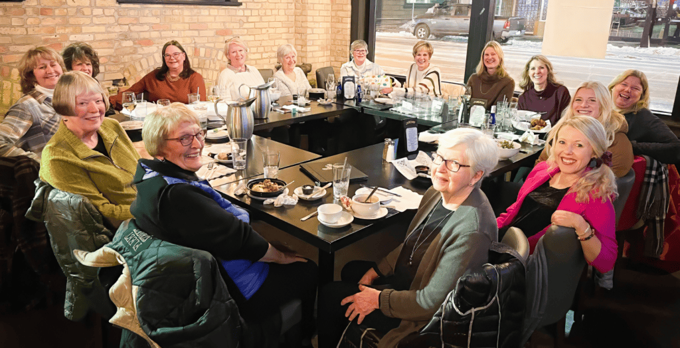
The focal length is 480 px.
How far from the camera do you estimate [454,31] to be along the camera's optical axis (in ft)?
19.0

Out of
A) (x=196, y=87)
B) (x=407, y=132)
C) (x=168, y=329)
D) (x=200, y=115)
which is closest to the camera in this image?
(x=168, y=329)

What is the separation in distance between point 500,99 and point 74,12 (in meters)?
4.06

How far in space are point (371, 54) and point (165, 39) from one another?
280cm

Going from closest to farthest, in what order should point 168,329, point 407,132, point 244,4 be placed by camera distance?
point 168,329
point 407,132
point 244,4

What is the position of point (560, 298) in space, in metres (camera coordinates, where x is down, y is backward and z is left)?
(0.44, -1.71, -0.79)

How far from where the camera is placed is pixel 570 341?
2.45 m

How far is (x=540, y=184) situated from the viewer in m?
2.16

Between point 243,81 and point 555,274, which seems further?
point 243,81

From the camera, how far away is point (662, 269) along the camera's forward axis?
10.5 ft

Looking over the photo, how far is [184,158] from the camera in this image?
178cm

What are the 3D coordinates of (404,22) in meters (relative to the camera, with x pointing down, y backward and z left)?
(-2.01, -6.34, -0.85)

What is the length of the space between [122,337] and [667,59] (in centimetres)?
494

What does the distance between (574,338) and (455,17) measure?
4.25m

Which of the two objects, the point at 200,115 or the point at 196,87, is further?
the point at 196,87

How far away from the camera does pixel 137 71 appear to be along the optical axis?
16.8 ft

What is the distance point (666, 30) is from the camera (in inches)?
172

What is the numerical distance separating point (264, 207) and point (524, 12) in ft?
14.1

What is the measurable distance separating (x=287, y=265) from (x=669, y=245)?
256 centimetres

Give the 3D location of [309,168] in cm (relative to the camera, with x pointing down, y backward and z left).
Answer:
(-3, -261, 17)

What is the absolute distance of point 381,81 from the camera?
4672mm

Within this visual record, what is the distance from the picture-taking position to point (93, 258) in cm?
162

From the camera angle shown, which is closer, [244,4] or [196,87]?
[196,87]
